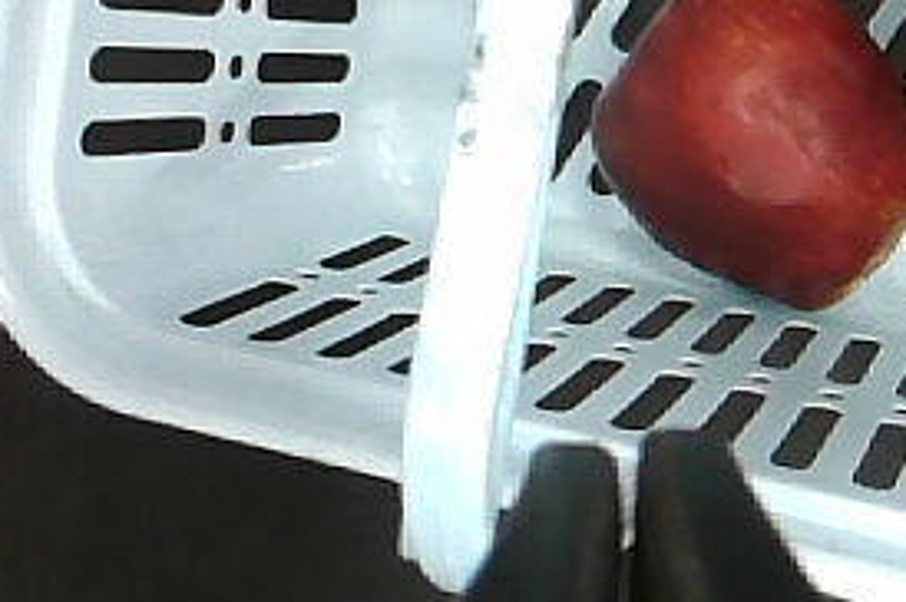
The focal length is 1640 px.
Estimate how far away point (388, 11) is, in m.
0.452
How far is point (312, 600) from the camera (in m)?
0.481
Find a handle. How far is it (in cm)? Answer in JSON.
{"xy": [454, 477], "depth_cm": 14.3}
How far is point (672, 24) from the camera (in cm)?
37.3
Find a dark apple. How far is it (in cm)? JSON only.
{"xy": [755, 130], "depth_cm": 36.3}
